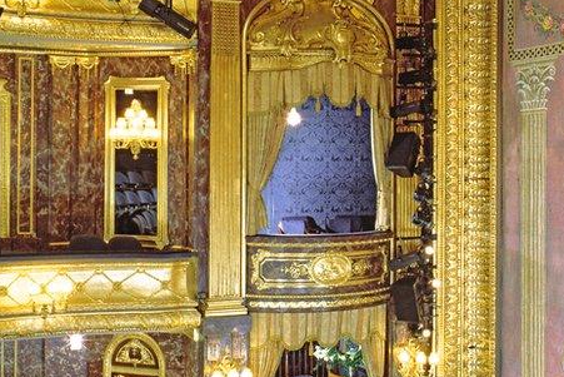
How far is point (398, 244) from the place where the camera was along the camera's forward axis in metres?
11.4

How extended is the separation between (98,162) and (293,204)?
297cm

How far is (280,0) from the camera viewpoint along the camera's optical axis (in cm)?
1094

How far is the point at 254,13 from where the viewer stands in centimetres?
1079

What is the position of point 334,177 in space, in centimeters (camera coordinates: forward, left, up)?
(1322, -81, 17)

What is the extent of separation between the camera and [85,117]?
11.7 metres

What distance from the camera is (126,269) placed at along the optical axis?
34.6 feet

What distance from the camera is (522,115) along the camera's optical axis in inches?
415

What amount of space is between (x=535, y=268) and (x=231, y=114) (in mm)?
4134

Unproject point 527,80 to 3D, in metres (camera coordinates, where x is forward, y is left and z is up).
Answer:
(10.47, -2.98, 1.30)

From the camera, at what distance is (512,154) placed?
10.8 meters

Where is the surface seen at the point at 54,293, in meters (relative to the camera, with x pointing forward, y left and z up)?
(10.35, 2.73, -1.26)

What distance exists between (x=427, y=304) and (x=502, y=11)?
3857 mm

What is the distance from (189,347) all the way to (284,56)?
12.7 ft

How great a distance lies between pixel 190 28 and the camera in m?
10.7

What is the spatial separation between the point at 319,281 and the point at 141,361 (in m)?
2.67

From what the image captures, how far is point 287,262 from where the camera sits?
10.7 meters

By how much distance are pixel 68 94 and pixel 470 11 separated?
17.8 feet
